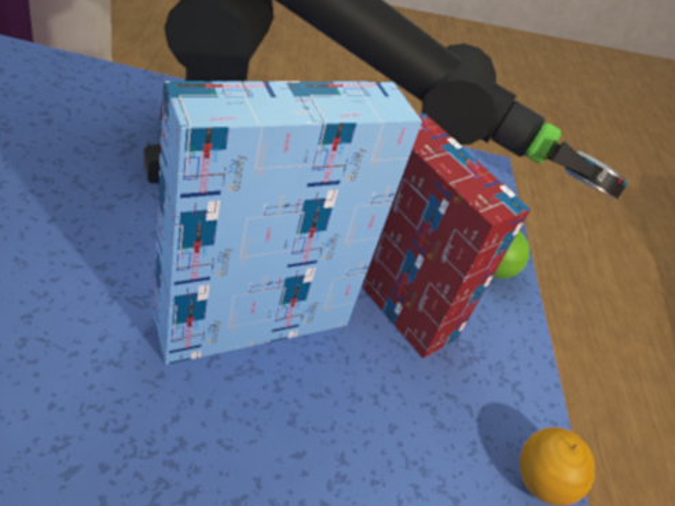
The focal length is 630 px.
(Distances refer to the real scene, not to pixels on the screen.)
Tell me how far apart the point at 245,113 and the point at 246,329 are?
25.6cm

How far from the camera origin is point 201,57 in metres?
0.77

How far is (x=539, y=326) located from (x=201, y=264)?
1.468 ft

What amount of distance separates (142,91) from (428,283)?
54.2cm

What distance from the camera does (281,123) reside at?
474mm

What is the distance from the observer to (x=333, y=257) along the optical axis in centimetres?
61.8

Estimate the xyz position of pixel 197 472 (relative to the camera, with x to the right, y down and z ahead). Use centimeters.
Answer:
(-12.1, 19.2, 57.9)

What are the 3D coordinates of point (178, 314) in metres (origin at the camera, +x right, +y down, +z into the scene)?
(-0.142, 0.055, 0.593)

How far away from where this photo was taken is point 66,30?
175.8 centimetres

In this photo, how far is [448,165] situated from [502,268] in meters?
0.23

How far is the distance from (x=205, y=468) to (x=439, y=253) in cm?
29.3

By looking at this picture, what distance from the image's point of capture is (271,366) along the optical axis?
667mm

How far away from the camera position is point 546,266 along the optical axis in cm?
189.9

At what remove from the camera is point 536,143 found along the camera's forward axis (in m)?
0.80

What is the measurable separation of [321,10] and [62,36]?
1280mm

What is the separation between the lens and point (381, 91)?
0.54 metres

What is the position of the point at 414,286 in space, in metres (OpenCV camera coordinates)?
(0.085, 0.037, 0.683)

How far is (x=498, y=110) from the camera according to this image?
82.0 cm
